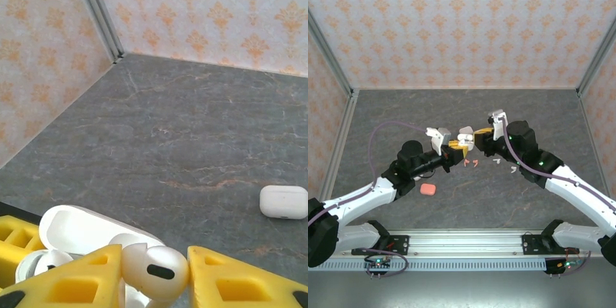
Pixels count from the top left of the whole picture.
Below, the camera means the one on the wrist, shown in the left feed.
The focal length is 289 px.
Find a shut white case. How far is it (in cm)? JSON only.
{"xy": [284, 202], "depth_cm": 36.3}
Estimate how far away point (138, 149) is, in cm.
53.7
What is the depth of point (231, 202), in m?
0.409
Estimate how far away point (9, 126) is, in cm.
70.2
